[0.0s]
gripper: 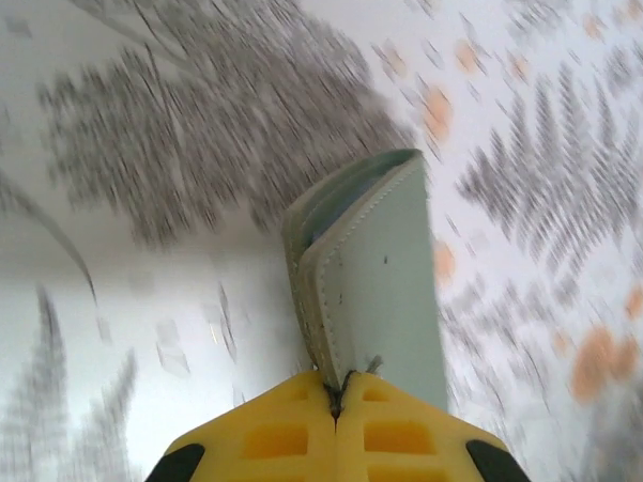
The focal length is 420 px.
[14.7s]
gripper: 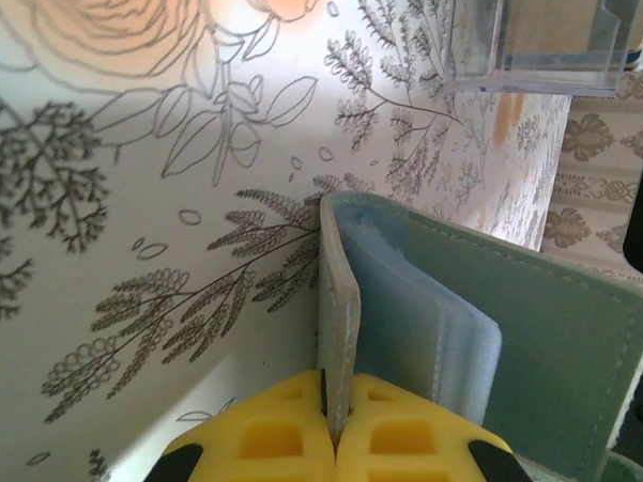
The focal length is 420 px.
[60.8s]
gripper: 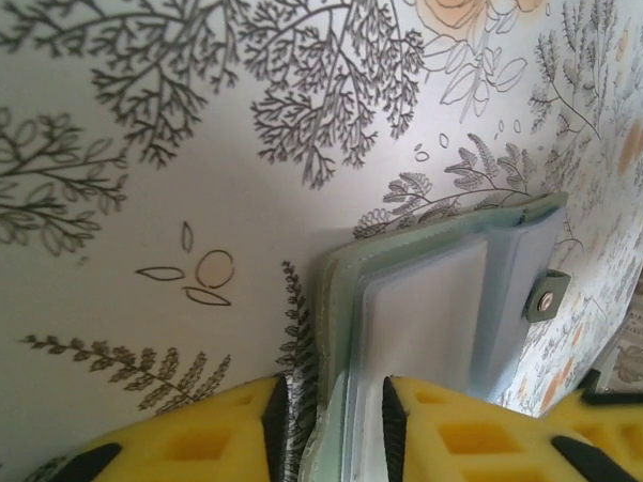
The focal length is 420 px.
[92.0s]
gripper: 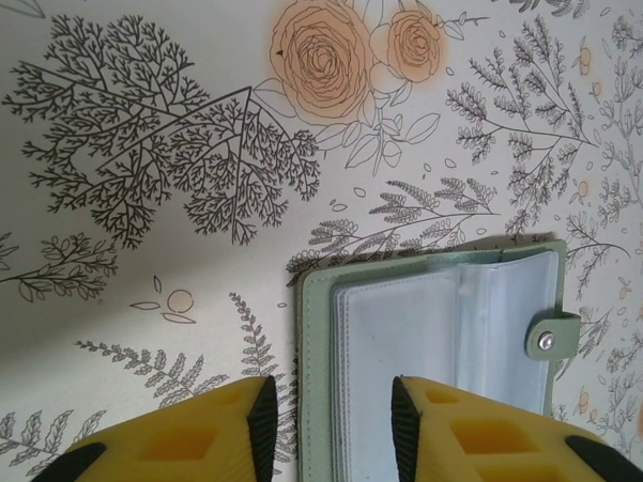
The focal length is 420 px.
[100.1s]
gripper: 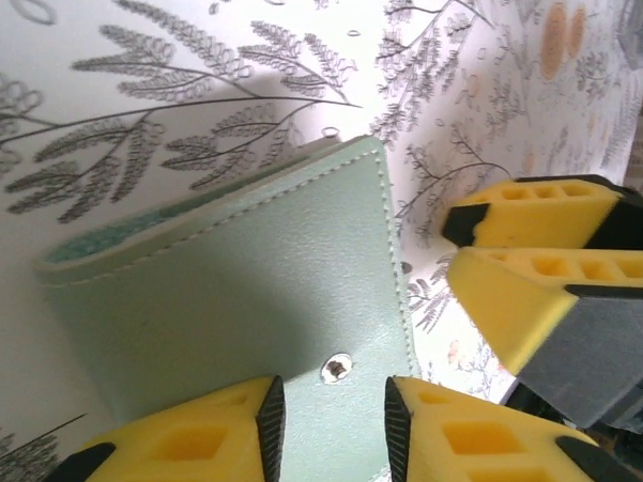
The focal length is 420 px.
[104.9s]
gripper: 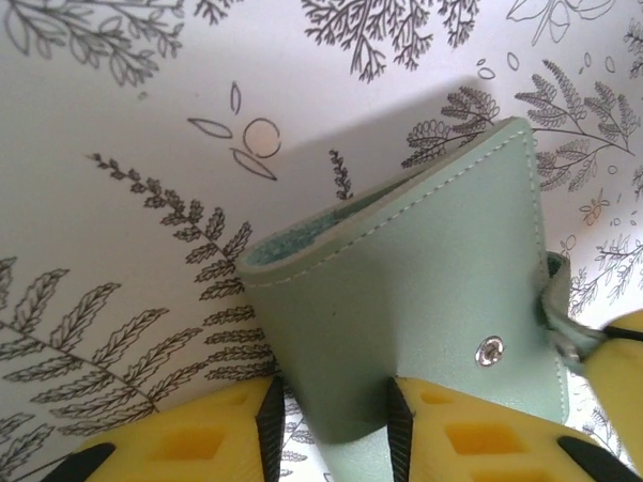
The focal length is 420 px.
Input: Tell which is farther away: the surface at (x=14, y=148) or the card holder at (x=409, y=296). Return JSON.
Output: {"estimate": "card holder at (x=409, y=296)"}
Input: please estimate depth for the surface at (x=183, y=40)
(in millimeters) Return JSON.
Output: {"estimate_mm": 67}
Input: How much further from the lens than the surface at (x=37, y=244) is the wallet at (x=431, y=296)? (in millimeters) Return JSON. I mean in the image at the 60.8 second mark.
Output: {"estimate_mm": 61}
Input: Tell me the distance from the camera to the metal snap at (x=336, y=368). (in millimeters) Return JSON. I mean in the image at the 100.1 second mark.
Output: {"estimate_mm": 105}
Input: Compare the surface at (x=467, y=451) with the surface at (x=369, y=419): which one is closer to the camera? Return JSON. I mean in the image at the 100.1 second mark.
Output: {"estimate": "surface at (x=467, y=451)"}
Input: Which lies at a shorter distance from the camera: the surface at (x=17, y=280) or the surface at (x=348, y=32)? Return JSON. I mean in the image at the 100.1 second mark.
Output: {"estimate": "surface at (x=17, y=280)"}
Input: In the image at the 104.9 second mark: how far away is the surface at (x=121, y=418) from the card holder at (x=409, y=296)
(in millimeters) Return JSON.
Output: {"estimate_mm": 60}
